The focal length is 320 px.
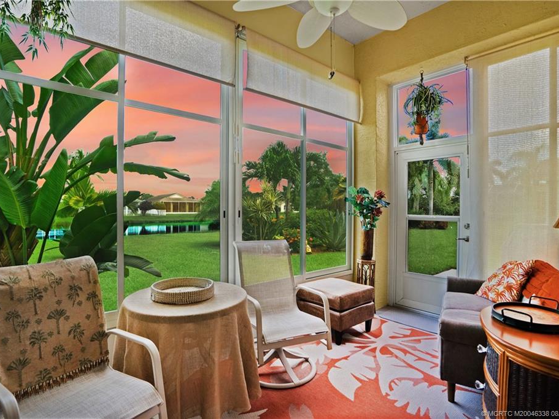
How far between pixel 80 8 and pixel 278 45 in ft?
5.96

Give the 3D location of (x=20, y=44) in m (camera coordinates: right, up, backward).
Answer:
(-1.69, 1.08, -2.03)

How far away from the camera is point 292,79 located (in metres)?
3.40

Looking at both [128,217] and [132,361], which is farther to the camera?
[128,217]

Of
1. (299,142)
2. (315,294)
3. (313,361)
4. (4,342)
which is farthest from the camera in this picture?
(299,142)

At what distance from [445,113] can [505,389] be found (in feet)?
10.3

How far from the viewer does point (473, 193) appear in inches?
136

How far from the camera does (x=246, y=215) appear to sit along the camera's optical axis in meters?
3.28

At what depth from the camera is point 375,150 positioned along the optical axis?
4.10 m

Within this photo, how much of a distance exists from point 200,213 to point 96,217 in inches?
38.4

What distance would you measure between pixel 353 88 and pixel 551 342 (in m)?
3.49

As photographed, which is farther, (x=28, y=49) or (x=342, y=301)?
(x=342, y=301)

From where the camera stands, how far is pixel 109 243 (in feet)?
8.11

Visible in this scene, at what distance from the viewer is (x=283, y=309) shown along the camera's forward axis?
108 inches

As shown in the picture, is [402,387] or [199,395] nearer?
[199,395]

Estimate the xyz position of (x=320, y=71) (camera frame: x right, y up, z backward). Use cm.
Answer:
(47, 159, -373)

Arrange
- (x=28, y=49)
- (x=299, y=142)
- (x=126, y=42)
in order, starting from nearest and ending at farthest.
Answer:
(x=28, y=49), (x=126, y=42), (x=299, y=142)

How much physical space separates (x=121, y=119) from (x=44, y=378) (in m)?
1.70

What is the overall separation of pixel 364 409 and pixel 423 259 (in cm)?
236

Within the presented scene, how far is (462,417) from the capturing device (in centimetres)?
200

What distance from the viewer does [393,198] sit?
4.22 meters

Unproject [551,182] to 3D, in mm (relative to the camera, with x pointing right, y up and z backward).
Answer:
(2408, 240, -2949)

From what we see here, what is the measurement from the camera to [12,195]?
1.79m
